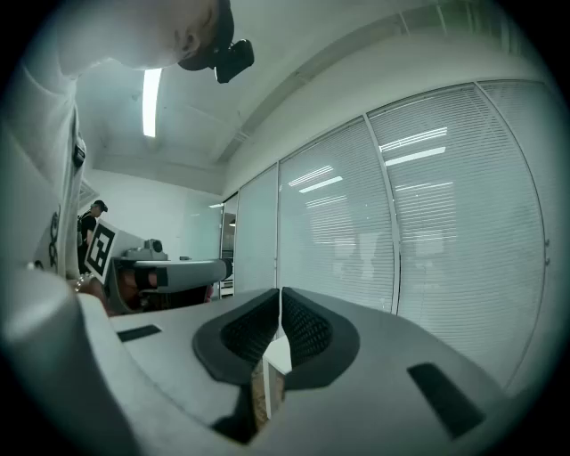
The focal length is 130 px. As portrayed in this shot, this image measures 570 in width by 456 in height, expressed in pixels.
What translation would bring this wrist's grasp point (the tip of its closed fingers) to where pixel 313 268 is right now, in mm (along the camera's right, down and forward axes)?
(222, 269, 882)

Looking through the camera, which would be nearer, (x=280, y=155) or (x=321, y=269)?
(x=321, y=269)

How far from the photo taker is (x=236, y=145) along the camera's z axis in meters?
2.352

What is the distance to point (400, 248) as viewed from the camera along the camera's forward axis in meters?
0.584

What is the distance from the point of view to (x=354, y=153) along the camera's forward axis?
2.730ft

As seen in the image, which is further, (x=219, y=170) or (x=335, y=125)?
(x=219, y=170)

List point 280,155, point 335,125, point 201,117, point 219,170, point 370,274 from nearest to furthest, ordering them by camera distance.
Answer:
1. point 370,274
2. point 335,125
3. point 280,155
4. point 201,117
5. point 219,170

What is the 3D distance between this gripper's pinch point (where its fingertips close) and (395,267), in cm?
77.1

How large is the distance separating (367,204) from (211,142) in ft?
9.375

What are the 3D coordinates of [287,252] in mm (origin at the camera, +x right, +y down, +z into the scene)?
(14, 235, 1190)

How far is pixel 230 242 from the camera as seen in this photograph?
265.2cm

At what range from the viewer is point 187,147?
2.187 metres

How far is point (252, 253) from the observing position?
1.573 meters

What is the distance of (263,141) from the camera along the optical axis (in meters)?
1.694

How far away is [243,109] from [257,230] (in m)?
1.663

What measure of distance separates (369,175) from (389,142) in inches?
9.95

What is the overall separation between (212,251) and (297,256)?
2.109m

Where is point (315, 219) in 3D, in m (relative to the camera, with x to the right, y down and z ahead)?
(0.232, -0.052, 1.022)

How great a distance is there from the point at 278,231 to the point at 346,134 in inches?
40.11

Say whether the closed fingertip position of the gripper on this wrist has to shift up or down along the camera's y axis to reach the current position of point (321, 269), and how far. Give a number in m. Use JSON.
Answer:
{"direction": "down", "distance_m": 0.264}

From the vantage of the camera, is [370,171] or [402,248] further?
[370,171]

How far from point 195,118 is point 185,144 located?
0.722 meters

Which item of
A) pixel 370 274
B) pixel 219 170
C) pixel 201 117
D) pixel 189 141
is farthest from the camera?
pixel 219 170

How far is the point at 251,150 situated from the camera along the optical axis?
191.9 cm

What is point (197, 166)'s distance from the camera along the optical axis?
2.378 m

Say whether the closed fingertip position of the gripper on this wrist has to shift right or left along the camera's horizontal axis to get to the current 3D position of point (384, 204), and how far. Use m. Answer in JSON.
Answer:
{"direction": "right", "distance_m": 0.586}

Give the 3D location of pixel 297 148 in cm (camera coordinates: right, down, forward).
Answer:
(11.7, -75.1, 118.6)
